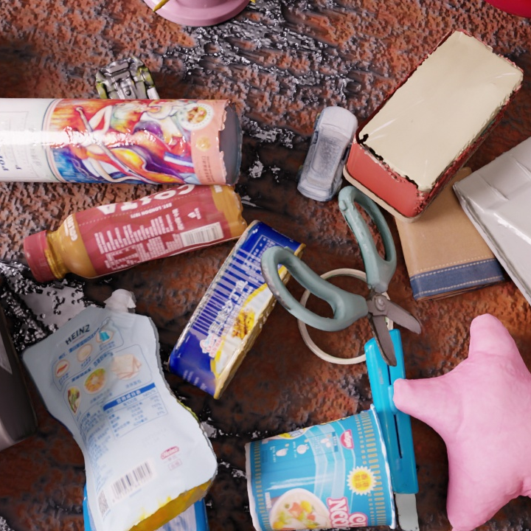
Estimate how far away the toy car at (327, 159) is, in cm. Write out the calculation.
Edge pixels: (341, 107), (313, 200)
Real span parallel to the image plane ≈ 8.9 cm
Apparent span = √((341 − 313)² + (200 − 107)²) = 97 px
Focal length ≈ 680 px
Depth = focal length × real span ÷ apparent span = 680 × 8.9 ÷ 97 = 62.4 cm
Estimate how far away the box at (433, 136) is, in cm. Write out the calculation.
Edge pixels: (492, 48), (367, 195)
Real span parallel to the image plane ≈ 17.0 cm
Apparent span = √((492 − 367)² + (195 − 48)²) = 193 px
Depth = focal length × real span ÷ apparent span = 680 × 17.0 ÷ 193 = 59.9 cm
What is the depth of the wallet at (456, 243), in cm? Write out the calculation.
Edge pixels: (459, 170), (495, 283)
Real span parallel to the image plane ≈ 11.0 cm
Apparent span = √((495 − 459)² + (283 − 170)²) = 119 px
Depth = focal length × real span ÷ apparent span = 680 × 11.0 ÷ 119 = 62.9 cm
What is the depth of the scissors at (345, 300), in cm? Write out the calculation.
Edge pixels: (348, 186), (395, 365)
Real span parallel to the image plane ≈ 15.4 cm
Apparent span = √((395 − 348)² + (365 − 186)²) = 185 px
Depth = focal length × real span ÷ apparent span = 680 × 15.4 ÷ 185 = 56.6 cm
